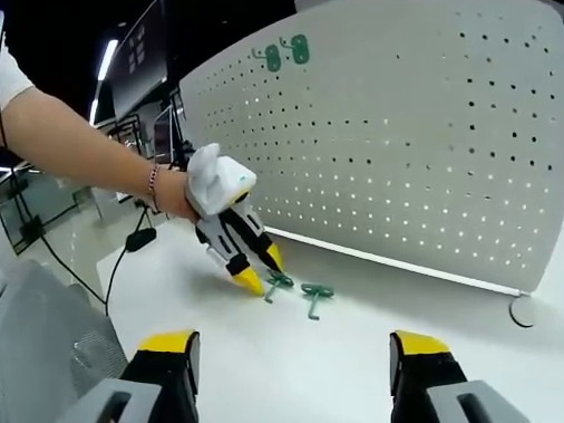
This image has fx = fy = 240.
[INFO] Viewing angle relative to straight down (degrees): 66°
